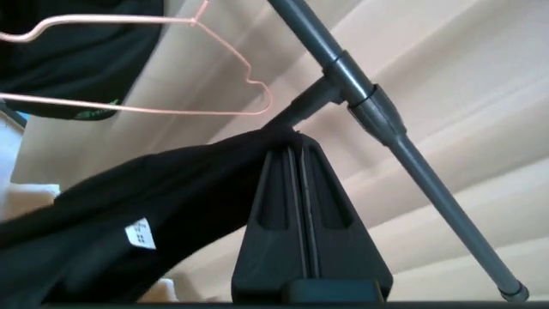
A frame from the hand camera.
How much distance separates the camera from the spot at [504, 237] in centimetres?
56.3
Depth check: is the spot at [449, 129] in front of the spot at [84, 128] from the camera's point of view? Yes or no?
Yes.
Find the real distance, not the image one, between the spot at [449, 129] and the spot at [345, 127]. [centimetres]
17.5
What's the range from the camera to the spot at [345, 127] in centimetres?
53.9
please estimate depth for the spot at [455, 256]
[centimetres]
62.8
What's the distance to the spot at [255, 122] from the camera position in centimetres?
61.0
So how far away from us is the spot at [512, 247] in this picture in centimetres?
57.3
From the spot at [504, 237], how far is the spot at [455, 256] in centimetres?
10.8
